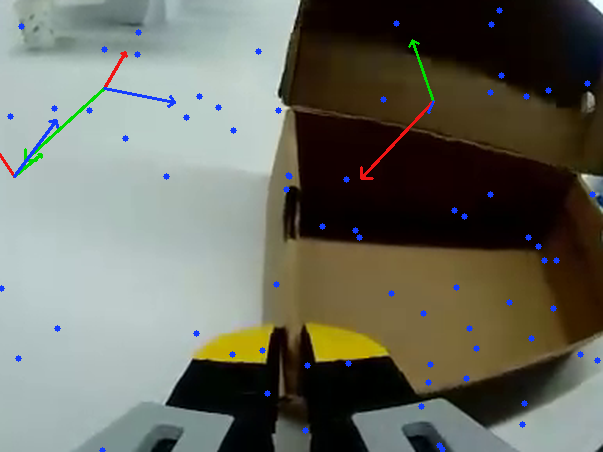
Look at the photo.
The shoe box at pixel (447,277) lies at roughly 22 centimeters from the camera.
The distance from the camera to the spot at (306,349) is 10 centimeters.
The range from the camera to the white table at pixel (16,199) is 20 centimeters.
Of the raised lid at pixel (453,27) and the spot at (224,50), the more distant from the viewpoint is the spot at (224,50).
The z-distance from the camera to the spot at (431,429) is 6 centimeters.
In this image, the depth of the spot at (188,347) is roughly 18 centimeters.
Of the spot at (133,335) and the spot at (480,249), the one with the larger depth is the spot at (480,249).
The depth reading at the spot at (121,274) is 19 centimeters.
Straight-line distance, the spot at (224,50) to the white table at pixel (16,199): 33 centimeters.
